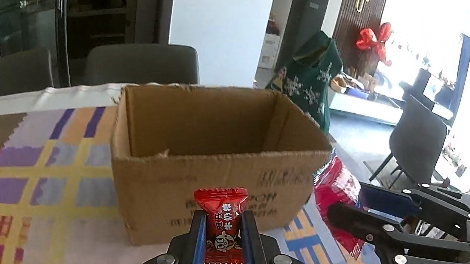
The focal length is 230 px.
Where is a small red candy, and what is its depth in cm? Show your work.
Location: (222, 204)
Edge pixels: (220, 188), (220, 263)
Span in pixels = 263 - 188 = 75 px
True span: about 4.0 cm
Distance = focal length * true span / span in pixels = 230 * 4.0 / 75 = 12.3 cm
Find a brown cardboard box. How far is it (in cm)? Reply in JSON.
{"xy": [179, 140], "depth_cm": 34.4}
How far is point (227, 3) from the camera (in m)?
1.136
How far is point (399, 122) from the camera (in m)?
1.123
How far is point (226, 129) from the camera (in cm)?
35.4
